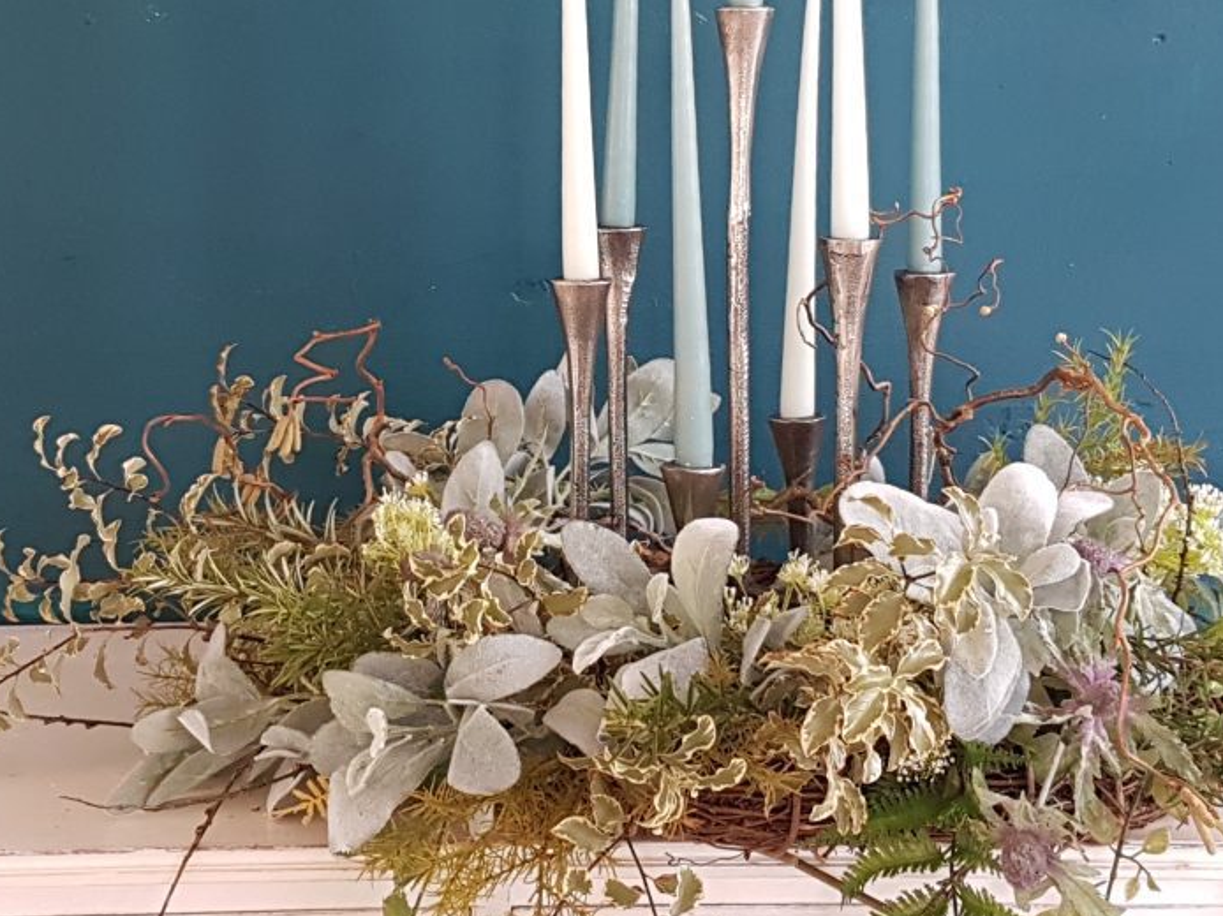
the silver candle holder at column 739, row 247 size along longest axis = 0.3 metres.
